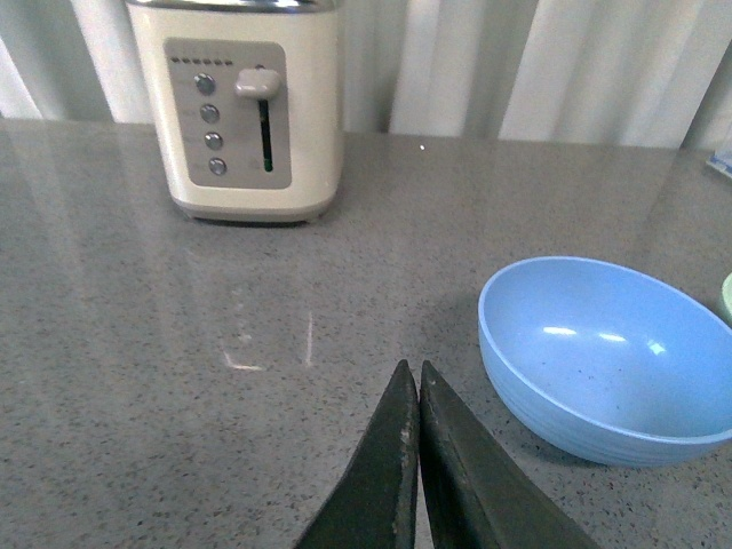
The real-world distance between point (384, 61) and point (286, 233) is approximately 33 cm.
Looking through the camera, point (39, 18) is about 59 cm away.
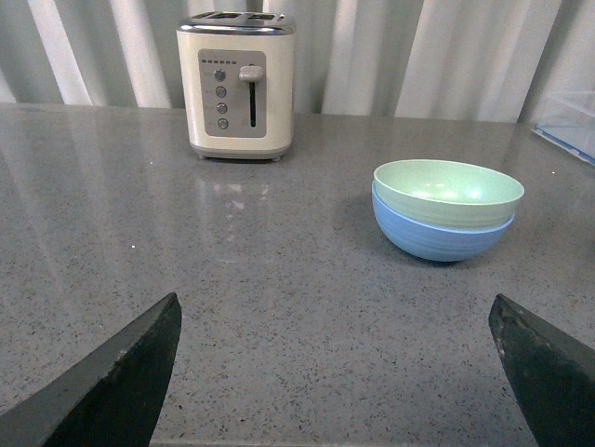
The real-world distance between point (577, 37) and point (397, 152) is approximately 45 cm.
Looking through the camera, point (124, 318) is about 29 cm away.
